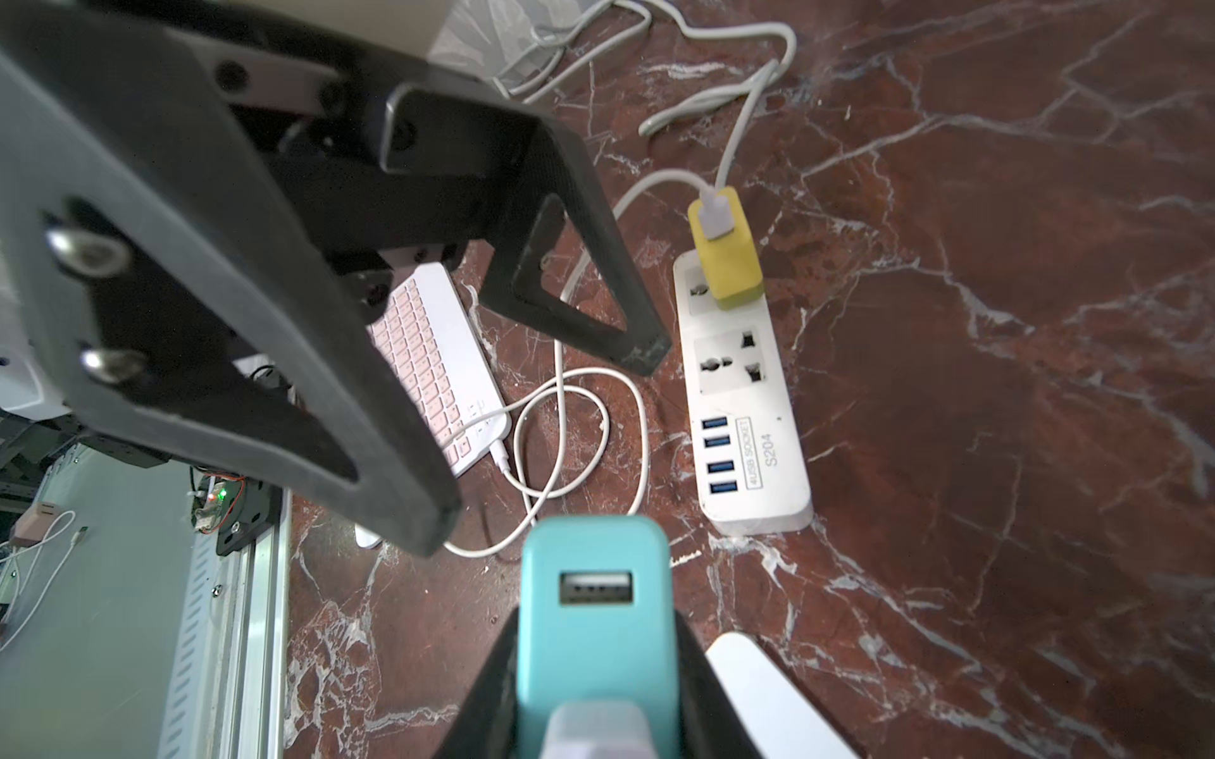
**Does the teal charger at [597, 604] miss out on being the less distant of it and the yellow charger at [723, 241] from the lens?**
no

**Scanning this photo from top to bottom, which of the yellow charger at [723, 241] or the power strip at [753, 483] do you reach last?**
the power strip

